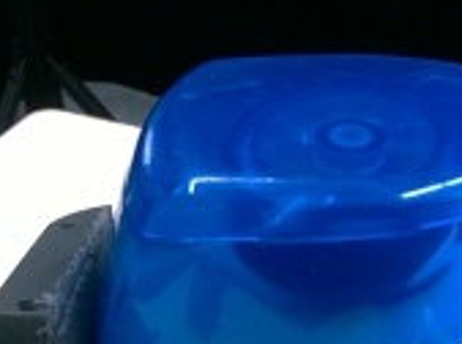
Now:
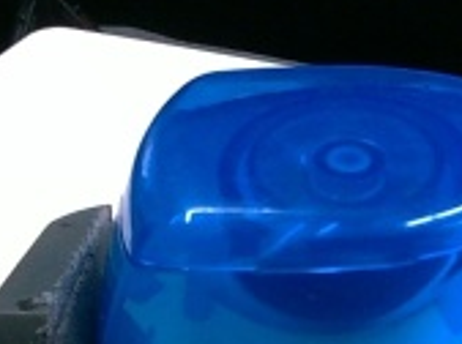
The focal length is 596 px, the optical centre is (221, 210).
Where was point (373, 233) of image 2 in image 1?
moved
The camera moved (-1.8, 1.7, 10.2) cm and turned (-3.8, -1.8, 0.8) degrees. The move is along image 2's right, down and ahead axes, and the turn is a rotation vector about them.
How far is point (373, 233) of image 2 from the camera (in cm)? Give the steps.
Same point in image 1: it moved, so can't triangulate
Estimated depth ≈ 6.1 cm
